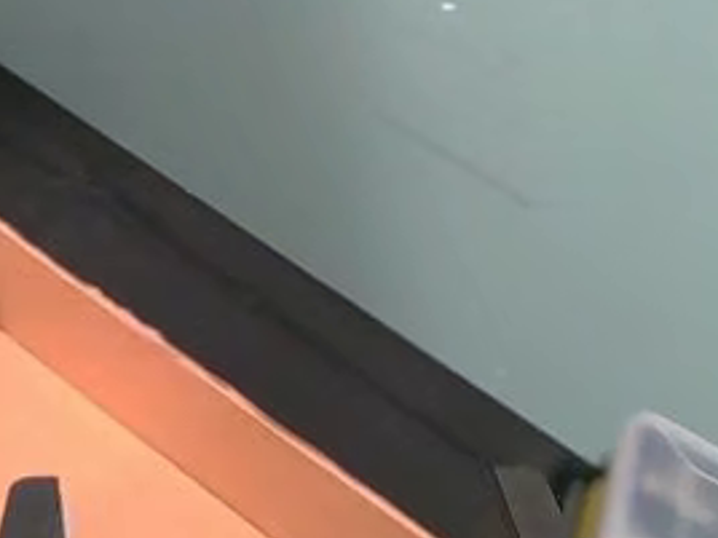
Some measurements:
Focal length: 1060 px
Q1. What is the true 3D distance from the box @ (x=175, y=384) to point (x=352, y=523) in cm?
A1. 6.9 cm

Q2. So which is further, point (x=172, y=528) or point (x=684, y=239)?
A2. point (x=684, y=239)

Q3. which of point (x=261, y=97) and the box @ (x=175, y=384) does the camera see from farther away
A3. point (x=261, y=97)

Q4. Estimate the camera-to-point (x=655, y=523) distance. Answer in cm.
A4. 35.3 cm

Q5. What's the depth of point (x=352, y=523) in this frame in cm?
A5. 33.1 cm

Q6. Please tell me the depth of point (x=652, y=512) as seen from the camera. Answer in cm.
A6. 35.6 cm

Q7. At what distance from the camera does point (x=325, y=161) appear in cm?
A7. 76.1 cm

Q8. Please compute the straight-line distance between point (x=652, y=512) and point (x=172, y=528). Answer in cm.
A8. 15.0 cm

